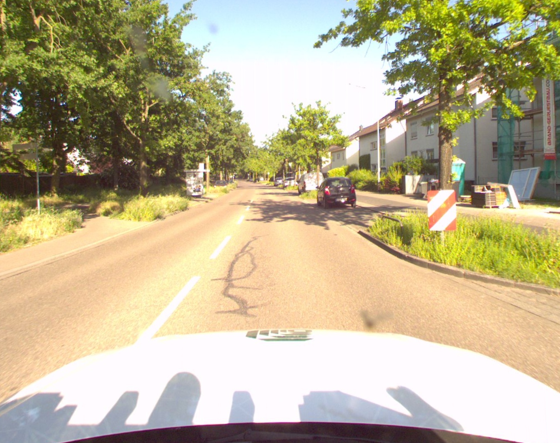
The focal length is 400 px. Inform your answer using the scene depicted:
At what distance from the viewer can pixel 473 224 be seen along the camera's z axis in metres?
8.64

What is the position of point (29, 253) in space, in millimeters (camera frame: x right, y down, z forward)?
(-5698, 679, 9197)

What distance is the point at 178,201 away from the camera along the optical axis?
20843 millimetres

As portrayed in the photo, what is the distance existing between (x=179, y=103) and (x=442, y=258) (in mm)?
17263

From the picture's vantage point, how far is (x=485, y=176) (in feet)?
91.4

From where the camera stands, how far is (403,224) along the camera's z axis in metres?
9.26

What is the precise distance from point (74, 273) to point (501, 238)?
7.62 meters

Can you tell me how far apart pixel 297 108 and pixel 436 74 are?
75.0 ft

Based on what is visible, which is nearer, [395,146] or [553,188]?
[553,188]

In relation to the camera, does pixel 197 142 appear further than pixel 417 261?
Yes

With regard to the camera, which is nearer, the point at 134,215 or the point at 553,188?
the point at 134,215

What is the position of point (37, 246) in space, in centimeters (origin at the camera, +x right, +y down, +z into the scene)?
(-611, 58, 1018)

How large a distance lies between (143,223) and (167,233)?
11.3 ft

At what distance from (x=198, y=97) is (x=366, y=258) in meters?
14.5

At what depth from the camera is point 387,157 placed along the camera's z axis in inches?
1857

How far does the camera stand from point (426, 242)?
7743 millimetres

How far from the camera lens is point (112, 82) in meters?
12.3

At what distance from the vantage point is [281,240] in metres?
10.0

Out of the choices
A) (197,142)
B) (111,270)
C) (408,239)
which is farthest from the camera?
(197,142)

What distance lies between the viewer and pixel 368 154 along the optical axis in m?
53.8

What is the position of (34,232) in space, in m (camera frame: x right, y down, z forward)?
(-6.86, 0.27, 11.26)

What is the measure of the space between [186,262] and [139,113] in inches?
844

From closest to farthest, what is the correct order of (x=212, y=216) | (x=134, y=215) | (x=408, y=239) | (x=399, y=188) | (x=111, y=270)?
1. (x=111, y=270)
2. (x=408, y=239)
3. (x=134, y=215)
4. (x=212, y=216)
5. (x=399, y=188)
